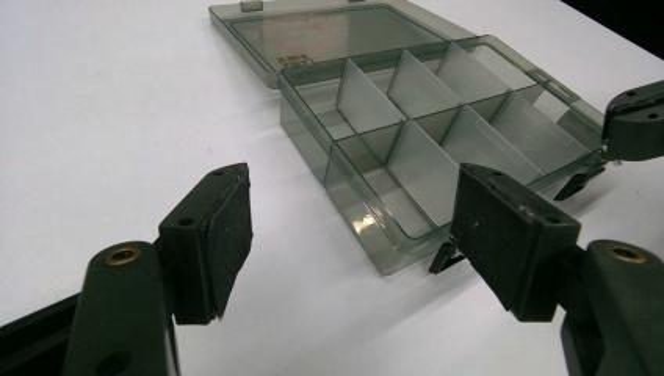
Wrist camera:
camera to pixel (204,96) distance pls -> It's 0.24 metres away.
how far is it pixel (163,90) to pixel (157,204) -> 0.10 metres or so.
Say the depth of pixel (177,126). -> 0.22 metres or so.
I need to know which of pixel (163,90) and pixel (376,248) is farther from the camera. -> Farther: pixel (163,90)
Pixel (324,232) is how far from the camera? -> 0.19 metres or so.
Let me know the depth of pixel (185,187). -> That's 0.19 metres.
